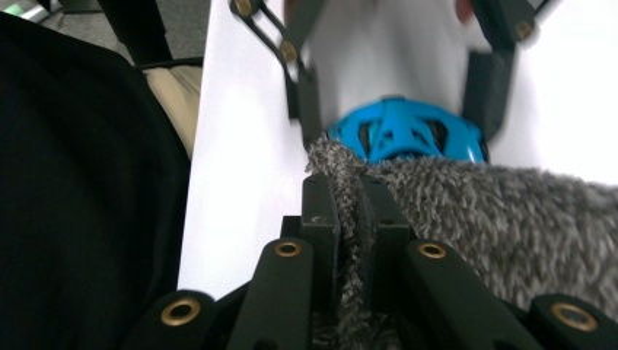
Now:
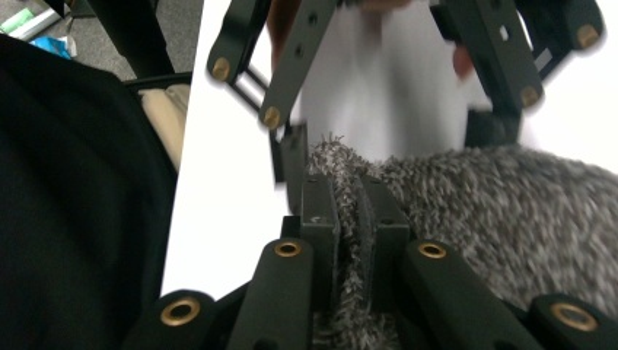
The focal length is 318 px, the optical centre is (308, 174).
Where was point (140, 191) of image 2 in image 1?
[151, 160]
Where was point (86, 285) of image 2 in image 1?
[104, 245]
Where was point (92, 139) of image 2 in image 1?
[102, 111]
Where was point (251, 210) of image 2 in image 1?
[267, 155]
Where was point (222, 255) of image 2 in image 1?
[241, 196]
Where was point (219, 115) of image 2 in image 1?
[232, 71]
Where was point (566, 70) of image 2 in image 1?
[555, 21]
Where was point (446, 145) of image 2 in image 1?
[446, 88]
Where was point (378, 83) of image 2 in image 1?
[381, 38]
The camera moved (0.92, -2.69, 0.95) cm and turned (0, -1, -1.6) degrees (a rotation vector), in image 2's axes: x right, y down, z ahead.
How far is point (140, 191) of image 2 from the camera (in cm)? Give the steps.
Same point in image 1: (151, 160)
Lens distortion: small
Corrected for the turn = (151, 160) rotated by (0, 1, 1.6) degrees = (158, 156)
Parallax in y = 156 − 191 = -35 px
Pixels from centre = 156 − 174 = -18 px
Depth = (focal length × move down − pixels from centre × move ahead) ÷ parallax = (318 × (-2.69) − (-18) × 0.95) ÷ (-35) = (-855.42 − (-17.1)) ÷ (-35) = -838.32 ÷ (-35) = 24.0 cm
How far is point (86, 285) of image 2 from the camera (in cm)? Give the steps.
Same point in image 1: (104, 245)
Lens distortion: small
Corrected for the turn = (104, 245) rotated by (0, 1, 1.6) degrees = (110, 239)
Parallax in y = 239 − 285 = -46 px
Pixels from centre = 239 − 174 = 65 px
Depth = (focal length × move down − pixels from centre × move ahead) ÷ parallax = (318 × (-2.69) − 65 × 0.95) ÷ (-46) = (-855.42 − 61.75) ÷ (-46) = -917.17 ÷ (-46) = 19.9 cm
